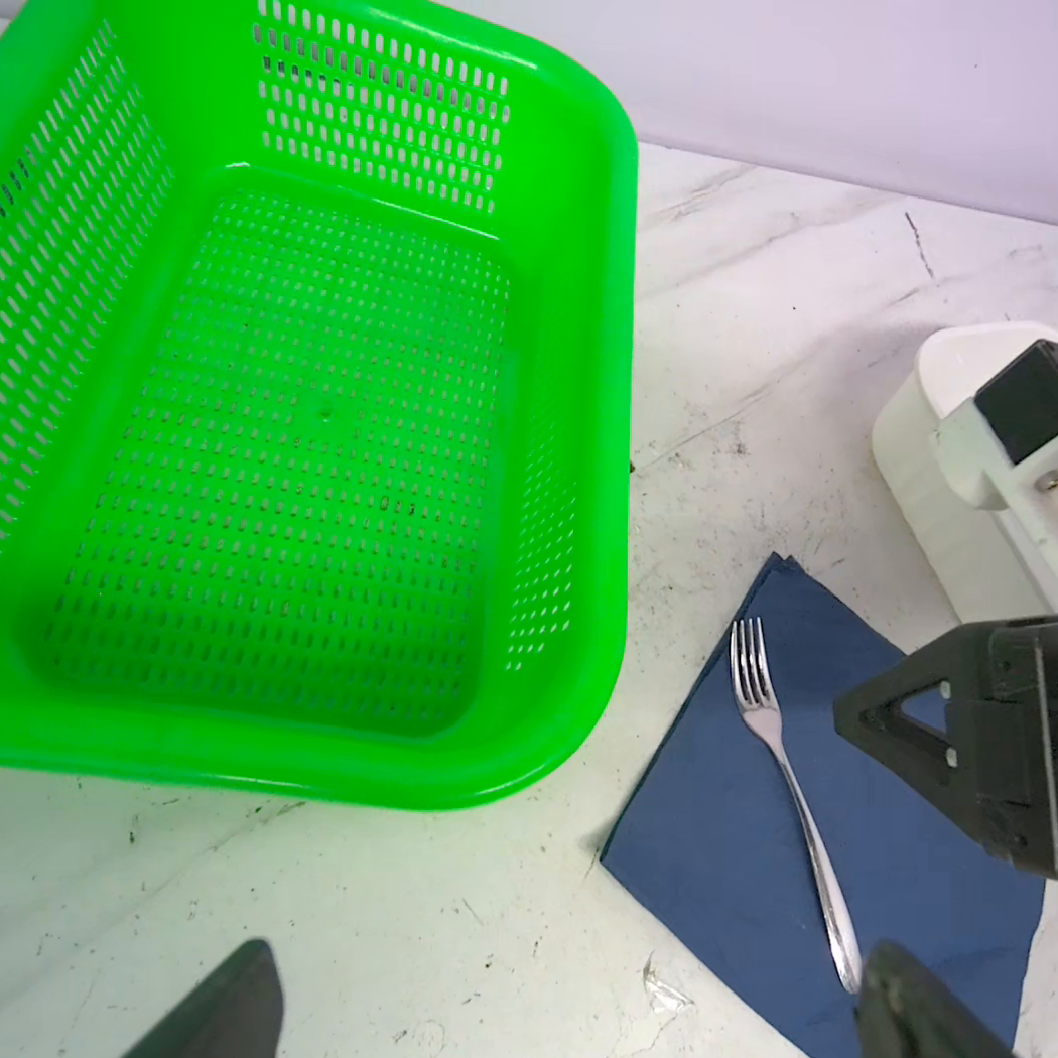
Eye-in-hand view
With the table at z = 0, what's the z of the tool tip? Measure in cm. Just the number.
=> 20.4
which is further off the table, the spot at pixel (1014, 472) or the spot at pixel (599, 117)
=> spot at pixel (1014, 472)
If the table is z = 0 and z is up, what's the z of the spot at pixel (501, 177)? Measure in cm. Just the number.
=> 4.4
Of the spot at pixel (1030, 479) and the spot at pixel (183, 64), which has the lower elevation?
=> spot at pixel (183, 64)
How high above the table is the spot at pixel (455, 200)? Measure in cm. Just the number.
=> 2.4
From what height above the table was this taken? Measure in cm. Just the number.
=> 30.7
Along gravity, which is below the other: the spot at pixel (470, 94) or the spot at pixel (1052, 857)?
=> spot at pixel (470, 94)
